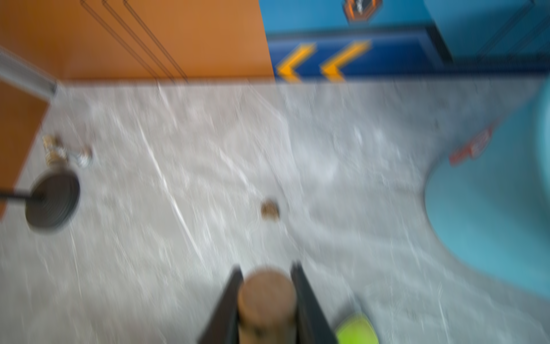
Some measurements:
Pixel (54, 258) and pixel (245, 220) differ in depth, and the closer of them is pixel (245, 220).
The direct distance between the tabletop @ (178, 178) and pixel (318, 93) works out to 0.30 m.
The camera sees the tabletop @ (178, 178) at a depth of 0.36 m.
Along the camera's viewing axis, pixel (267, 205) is 0.31 m out.
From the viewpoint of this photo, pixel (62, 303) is 0.34 m away.
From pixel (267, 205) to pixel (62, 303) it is 0.40 m.
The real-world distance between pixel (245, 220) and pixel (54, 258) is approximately 0.38 m.
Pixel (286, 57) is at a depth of 0.34 m.
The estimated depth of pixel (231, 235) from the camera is 0.31 m.
